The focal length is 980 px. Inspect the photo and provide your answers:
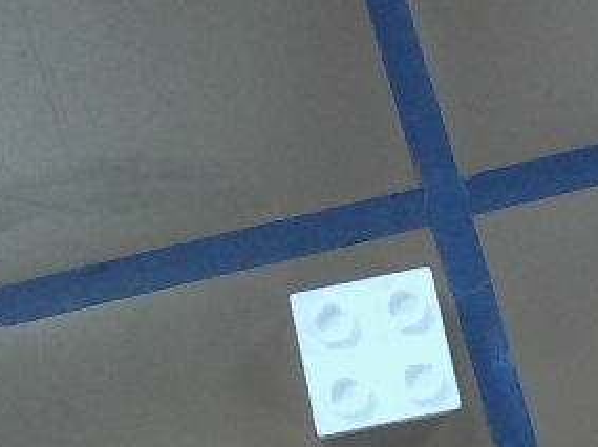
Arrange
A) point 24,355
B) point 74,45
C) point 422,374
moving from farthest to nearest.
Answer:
1. point 74,45
2. point 24,355
3. point 422,374

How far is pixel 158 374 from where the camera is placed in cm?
22.7

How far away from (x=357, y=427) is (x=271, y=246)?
5.2 centimetres

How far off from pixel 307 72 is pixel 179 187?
0.043m

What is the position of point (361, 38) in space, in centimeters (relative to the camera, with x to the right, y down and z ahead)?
(1.6, -4.5, 24.7)

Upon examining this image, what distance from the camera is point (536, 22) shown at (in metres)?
0.247

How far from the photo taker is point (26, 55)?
9.79 inches

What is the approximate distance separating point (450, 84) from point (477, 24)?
1.7 centimetres

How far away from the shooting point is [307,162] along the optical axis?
0.239m

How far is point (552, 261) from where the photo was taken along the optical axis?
0.231m

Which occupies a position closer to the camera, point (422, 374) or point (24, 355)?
point (422, 374)

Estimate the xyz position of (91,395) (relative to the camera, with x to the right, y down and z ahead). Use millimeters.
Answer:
(-49, 40, 226)

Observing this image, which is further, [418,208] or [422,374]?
[418,208]

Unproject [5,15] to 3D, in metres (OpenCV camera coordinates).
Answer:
(-0.074, -0.052, 0.252)

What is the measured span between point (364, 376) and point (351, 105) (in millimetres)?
71

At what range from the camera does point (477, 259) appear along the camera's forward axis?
23.2 cm

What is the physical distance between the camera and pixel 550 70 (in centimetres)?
24.4

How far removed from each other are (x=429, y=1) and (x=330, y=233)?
0.211 ft

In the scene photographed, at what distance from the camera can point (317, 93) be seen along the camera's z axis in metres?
0.244

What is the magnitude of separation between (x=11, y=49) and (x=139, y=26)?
3.2 cm

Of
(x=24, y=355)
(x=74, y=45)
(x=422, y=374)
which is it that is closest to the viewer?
(x=422, y=374)

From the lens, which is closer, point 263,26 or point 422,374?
point 422,374

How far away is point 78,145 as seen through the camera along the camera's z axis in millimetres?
242
